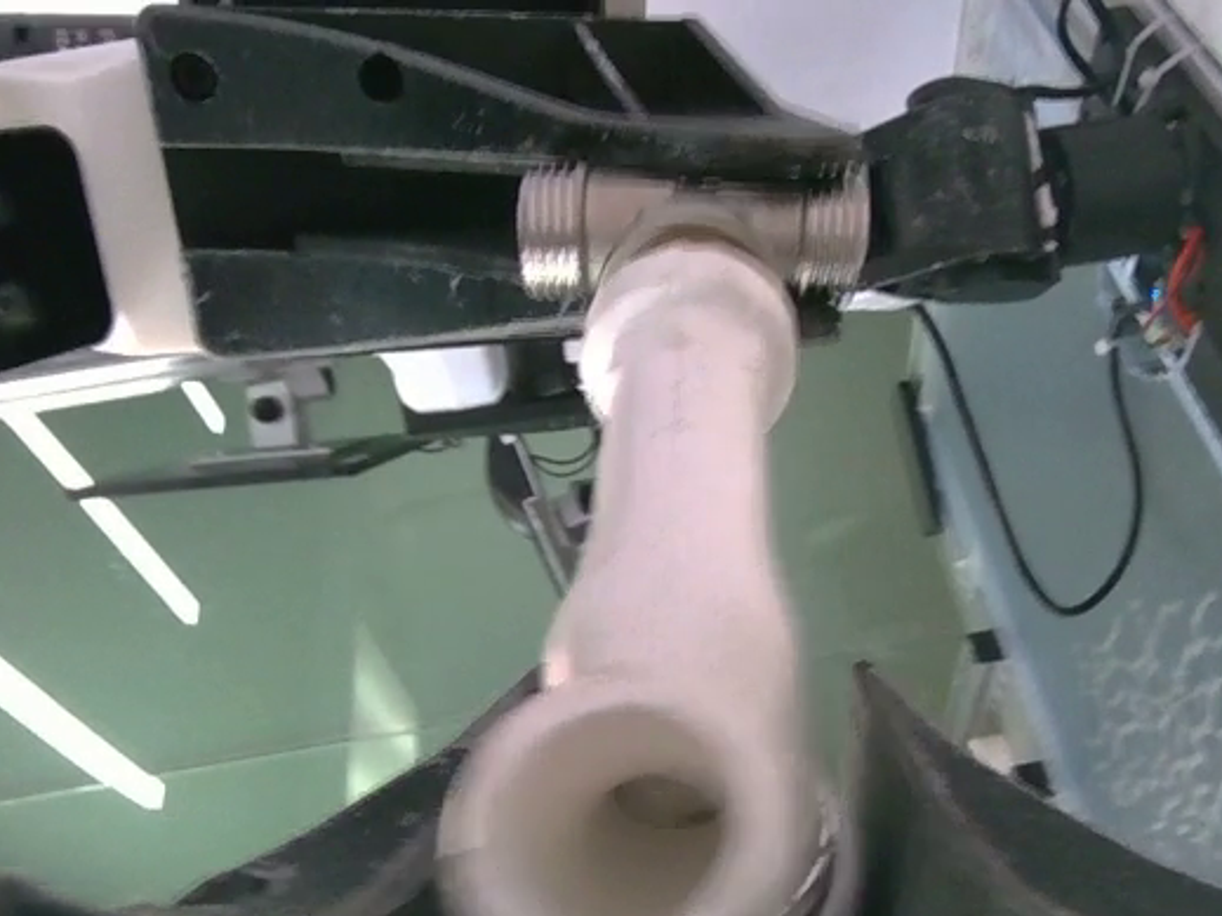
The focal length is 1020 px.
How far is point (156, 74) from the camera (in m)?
0.168
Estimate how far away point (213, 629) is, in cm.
150.6
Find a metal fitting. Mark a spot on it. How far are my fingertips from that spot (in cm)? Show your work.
Where the fingertips would meet: pixel (704, 681), depth: about 14.9 cm
Metal fitting: pixel (592, 213), depth: about 15.4 cm
Ahead = object depth - fingertip depth = 15.4 - 14.9 = 0.5 cm
Right of the fingertips: about -1.7 cm
Down from the fingertips: about -7.0 cm
Straight-line distance = sqrt(ahead^2 + right^2 + down^2) = sqrt(0.5^2 + (-1.7)^2 + (-7.0)^2) = 7.2 cm
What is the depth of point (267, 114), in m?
0.172
